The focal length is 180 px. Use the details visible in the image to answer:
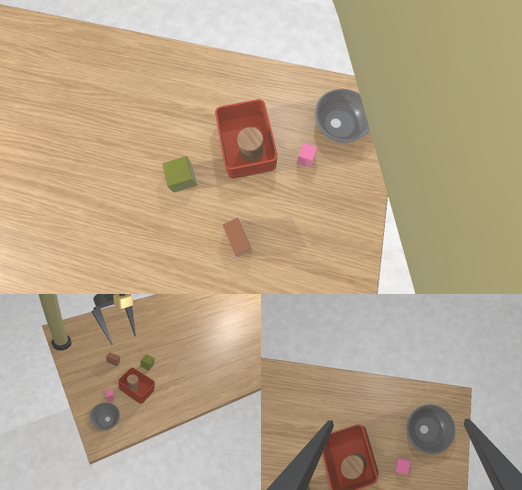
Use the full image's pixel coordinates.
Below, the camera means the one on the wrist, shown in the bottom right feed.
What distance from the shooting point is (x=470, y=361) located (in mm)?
1383

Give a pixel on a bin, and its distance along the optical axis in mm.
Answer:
(342, 450), 423 mm

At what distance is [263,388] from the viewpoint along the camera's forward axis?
45.4 centimetres

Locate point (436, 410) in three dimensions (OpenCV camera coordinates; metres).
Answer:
(0.107, 0.043, 0.427)

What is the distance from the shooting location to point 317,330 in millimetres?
1400

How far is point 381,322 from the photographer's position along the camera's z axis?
1.436 m

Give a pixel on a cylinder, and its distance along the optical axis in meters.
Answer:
(353, 466), 0.360 meters

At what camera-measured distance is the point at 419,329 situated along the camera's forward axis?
56.41 inches

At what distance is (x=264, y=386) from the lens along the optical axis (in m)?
0.455

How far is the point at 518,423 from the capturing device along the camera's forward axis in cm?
128.4

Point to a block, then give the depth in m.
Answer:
[402,466], 0.384 m

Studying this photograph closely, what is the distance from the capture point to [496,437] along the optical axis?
125.5 cm

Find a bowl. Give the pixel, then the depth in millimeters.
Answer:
[435,427], 441 millimeters
